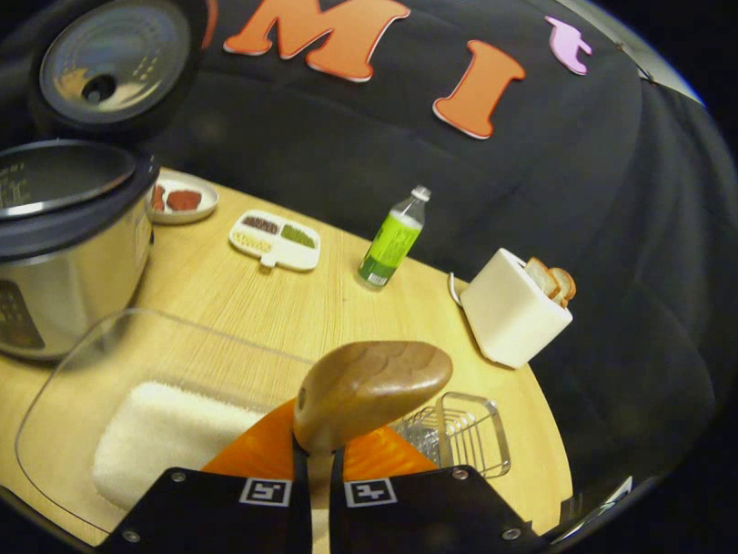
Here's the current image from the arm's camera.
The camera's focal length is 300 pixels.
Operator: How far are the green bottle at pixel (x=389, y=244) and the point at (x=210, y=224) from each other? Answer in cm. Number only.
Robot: 30.7
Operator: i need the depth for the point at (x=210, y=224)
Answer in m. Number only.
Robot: 0.440
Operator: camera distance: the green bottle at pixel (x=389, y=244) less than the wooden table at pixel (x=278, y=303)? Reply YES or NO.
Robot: NO.
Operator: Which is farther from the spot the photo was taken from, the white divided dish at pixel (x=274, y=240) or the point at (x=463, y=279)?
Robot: point at (x=463, y=279)
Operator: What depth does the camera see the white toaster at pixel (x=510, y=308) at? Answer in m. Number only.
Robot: 0.448
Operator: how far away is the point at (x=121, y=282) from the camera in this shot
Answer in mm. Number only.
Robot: 169
